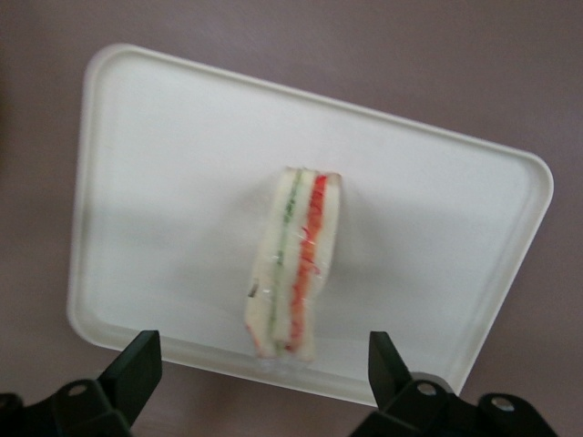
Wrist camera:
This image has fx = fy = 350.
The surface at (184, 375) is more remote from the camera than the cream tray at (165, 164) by six centimetres.
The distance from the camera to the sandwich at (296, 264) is twenty-six centimetres.
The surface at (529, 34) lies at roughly twenty-seven centimetres from the camera.
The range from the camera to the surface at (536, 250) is thirty-one centimetres.
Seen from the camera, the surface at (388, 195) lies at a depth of thirty centimetres.
